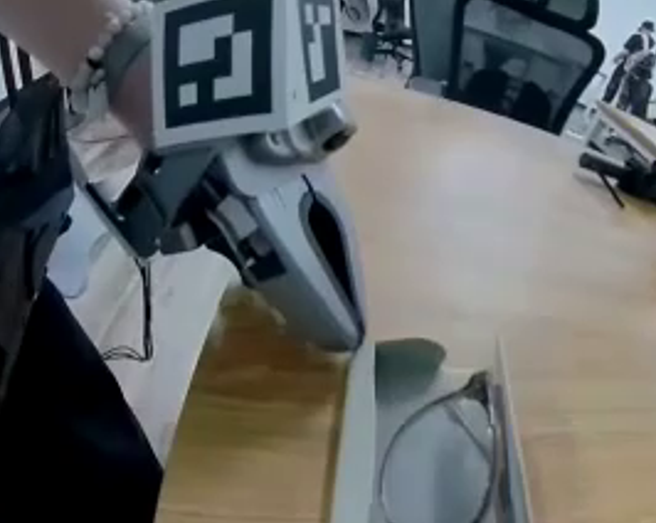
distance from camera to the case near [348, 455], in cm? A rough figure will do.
18cm, roughly.
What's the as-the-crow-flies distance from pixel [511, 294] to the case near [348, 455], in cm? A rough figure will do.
~21cm
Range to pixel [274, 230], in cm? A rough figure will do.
It's roughly 19cm from the lens.
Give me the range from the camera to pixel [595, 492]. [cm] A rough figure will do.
Around 16cm.
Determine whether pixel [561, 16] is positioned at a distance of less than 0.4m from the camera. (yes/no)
No.
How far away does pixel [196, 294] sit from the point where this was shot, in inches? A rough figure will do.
54in from the camera.
